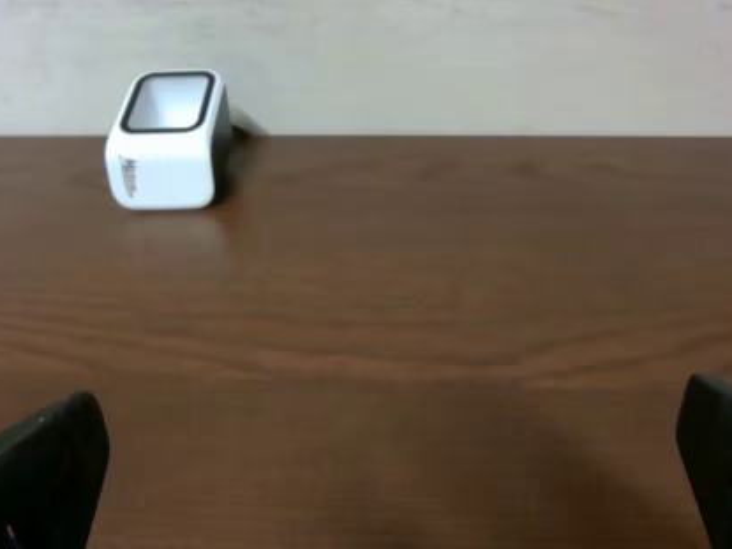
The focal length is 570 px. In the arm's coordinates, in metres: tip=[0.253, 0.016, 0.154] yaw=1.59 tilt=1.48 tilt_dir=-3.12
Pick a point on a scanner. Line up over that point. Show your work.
Scanner: at (166, 138)
Where the gripper would land: below the image
Error right in the image ≈ -0.175 m
Error up in the image ≈ 0.367 m
Image right, in the arm's axes = (cos(yaw), sin(yaw)) = (cos(1.59), sin(1.59)) = (-0.019, 1.000)
Image up, in the arm's axes = (-sin(yaw), cos(yaw)) = (-1.000, -0.019)
Move = error right * image right + error up * image up = -0.175 * (-0.019, 1.000) + 0.367 * (-1.000, -0.019) = (-0.364, -0.182) m
New position = tip + move = (0.253, 0.016) + (-0.364, -0.182) = (-0.111, -0.166) m
Distance to move = sqrt((-0.364)^2 + (-0.182)^2) = 0.407 m
Lined up already (within 0.02 m)? 0.407 >= 0.02, so no
